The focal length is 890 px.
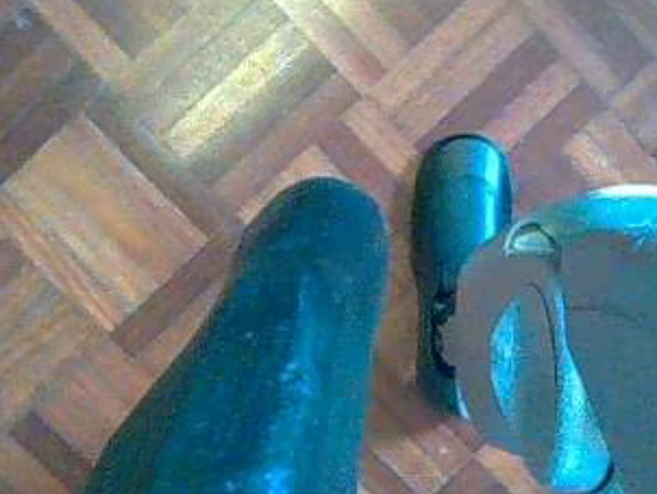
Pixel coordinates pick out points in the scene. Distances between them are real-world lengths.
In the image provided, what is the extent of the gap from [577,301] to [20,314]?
0.533 metres

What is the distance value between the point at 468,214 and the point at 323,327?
21.65 inches

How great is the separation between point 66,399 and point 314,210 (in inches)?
24.61

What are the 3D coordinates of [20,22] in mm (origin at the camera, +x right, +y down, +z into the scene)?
(-213, -158, 647)

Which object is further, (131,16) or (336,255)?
(131,16)

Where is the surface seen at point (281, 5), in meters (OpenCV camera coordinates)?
(-0.034, -0.173, 0.633)

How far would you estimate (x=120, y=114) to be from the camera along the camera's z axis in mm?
651

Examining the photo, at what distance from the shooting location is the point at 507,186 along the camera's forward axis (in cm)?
62.7

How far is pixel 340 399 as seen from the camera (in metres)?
0.069

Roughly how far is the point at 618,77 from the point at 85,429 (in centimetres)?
46.4

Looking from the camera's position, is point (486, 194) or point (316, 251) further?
point (486, 194)

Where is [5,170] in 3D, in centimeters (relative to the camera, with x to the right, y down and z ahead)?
(-22.5, -5.5, 66.1)

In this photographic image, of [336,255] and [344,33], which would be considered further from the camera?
[344,33]

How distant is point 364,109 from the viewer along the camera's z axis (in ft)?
2.086

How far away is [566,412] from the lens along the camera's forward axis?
300mm

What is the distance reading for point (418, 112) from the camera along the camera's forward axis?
63.3cm

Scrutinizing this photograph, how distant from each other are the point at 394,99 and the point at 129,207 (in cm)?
20.5

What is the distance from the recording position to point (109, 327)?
668 millimetres

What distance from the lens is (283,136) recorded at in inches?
25.30

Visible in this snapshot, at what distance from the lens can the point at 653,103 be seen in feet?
2.039
